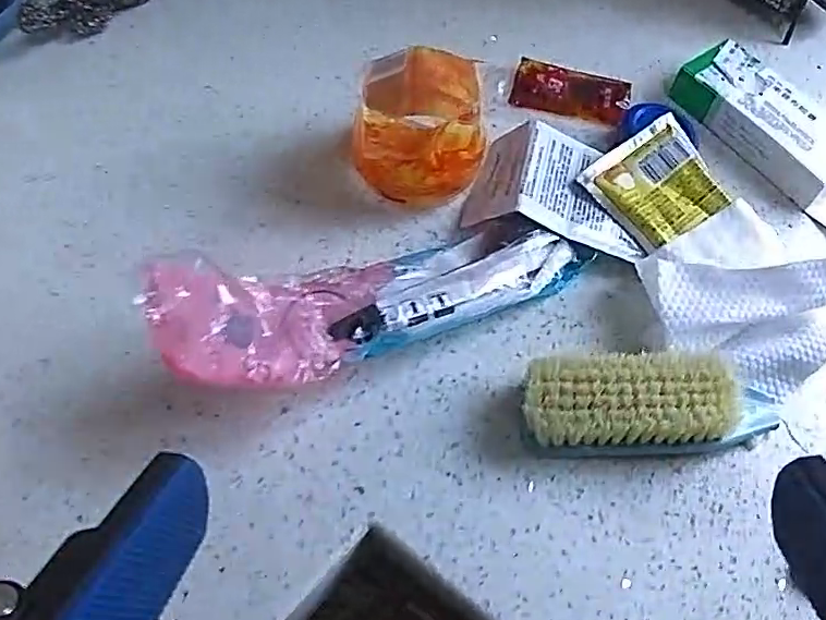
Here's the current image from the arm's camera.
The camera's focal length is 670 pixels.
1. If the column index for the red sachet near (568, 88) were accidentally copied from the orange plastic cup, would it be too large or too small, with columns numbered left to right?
too small
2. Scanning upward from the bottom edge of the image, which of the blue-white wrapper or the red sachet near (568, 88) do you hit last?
the red sachet
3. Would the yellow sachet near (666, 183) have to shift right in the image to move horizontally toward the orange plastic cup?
no
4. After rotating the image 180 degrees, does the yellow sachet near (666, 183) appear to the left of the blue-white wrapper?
yes
